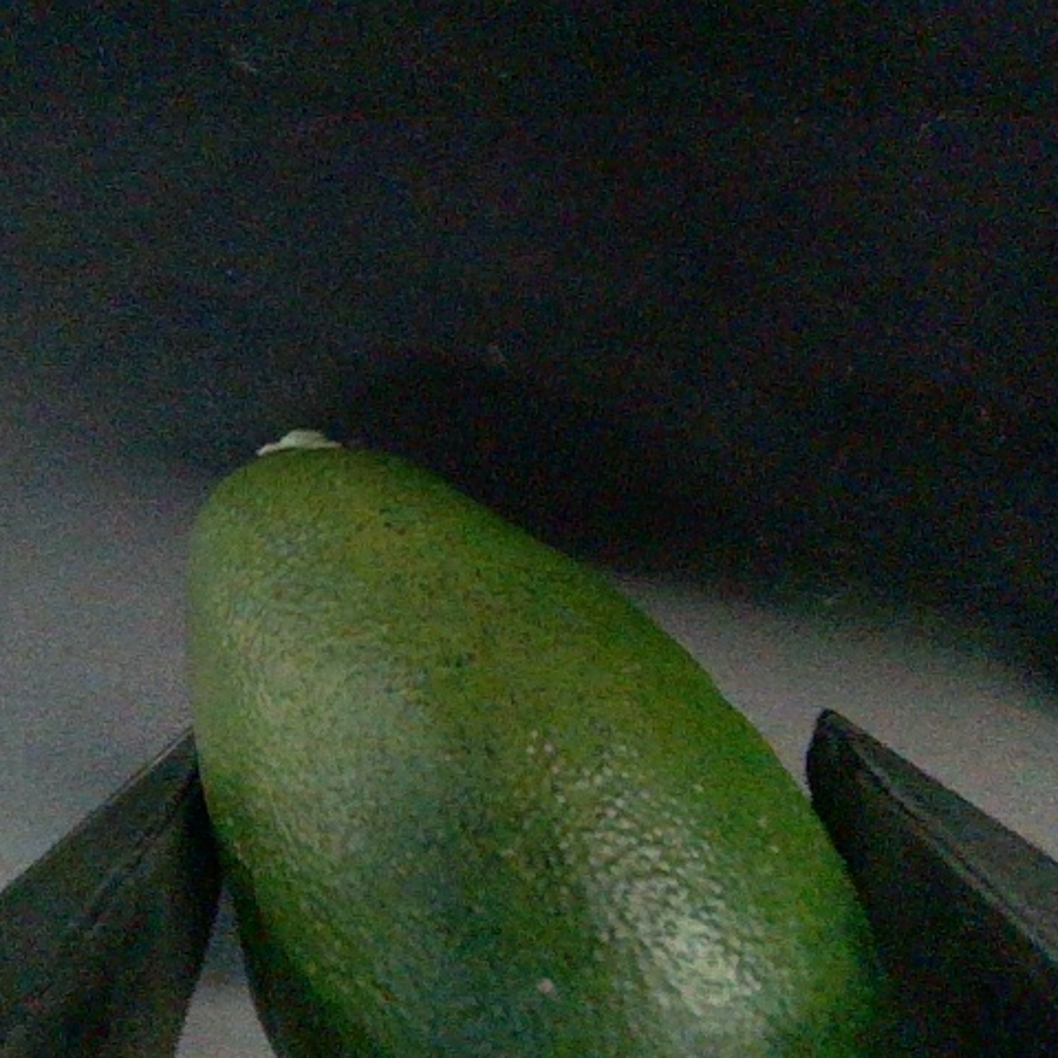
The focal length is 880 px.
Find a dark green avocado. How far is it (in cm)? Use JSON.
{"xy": [499, 774], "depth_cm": 6.6}
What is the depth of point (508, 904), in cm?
6.3
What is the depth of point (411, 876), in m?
0.066
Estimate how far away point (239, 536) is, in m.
0.085
